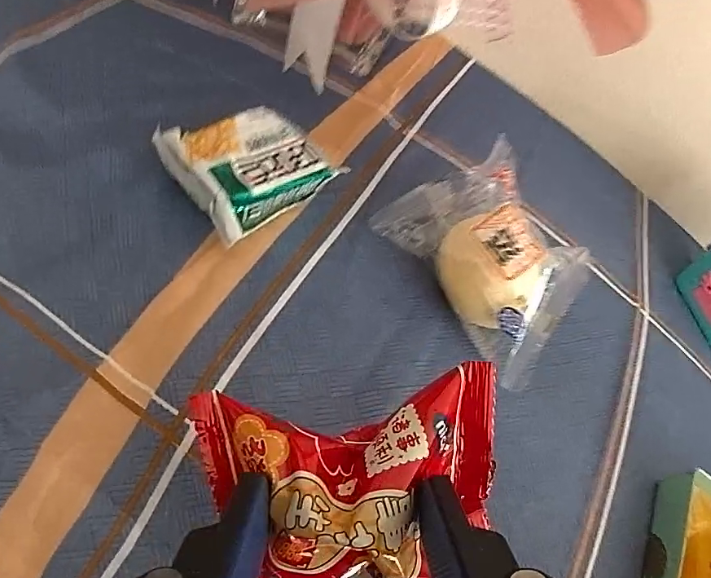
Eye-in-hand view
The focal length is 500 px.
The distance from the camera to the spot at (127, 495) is 151 mm.
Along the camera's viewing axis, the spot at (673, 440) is 268 mm out.
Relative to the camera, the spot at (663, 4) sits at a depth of 300 mm.
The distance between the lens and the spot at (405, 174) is 284 mm.
